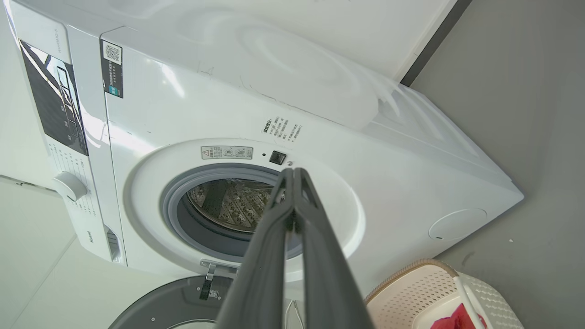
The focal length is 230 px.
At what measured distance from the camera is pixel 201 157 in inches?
14.42

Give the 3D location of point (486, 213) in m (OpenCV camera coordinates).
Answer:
(0.389, 0.103, 0.431)

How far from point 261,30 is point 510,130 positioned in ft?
2.021

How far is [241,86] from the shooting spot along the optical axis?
0.275m

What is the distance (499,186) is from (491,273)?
194 mm

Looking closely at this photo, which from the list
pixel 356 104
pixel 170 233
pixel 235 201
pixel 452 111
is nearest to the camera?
pixel 356 104

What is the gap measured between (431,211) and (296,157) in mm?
283

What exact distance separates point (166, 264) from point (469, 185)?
69.0 centimetres

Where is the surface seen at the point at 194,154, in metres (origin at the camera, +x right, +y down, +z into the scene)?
(-0.155, -0.012, 0.362)

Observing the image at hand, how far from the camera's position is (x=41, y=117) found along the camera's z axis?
317mm

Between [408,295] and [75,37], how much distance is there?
2.428ft

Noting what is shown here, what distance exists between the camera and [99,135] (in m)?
0.322

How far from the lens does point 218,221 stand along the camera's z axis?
641mm

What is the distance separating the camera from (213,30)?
1.280 ft

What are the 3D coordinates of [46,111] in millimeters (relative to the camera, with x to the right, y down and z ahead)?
(-354, -73, 309)

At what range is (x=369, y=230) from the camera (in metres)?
0.457

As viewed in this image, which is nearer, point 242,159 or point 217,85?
point 217,85

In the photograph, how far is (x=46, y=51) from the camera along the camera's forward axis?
252 mm

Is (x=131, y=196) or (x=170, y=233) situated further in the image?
(x=170, y=233)

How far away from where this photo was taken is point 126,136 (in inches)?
12.55

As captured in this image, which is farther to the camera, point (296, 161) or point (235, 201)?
point (235, 201)

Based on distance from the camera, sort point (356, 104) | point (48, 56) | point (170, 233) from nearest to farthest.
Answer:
1. point (48, 56)
2. point (356, 104)
3. point (170, 233)

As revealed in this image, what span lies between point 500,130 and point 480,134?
1.88 inches
